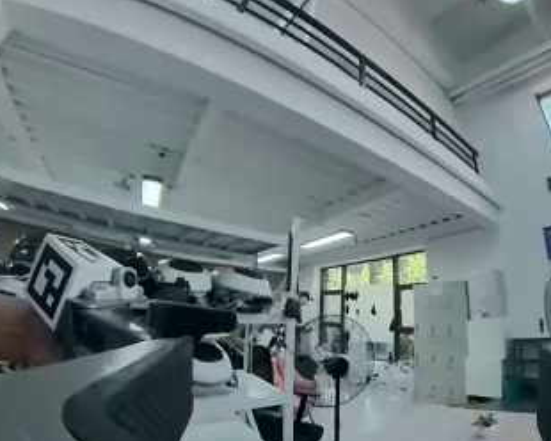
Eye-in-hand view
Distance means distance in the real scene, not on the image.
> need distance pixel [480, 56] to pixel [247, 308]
5.66 m
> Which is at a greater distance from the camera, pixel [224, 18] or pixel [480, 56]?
pixel [480, 56]
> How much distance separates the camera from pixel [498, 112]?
3.37 m
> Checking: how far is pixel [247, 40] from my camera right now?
1.60 m
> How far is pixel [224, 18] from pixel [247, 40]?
0.21 m
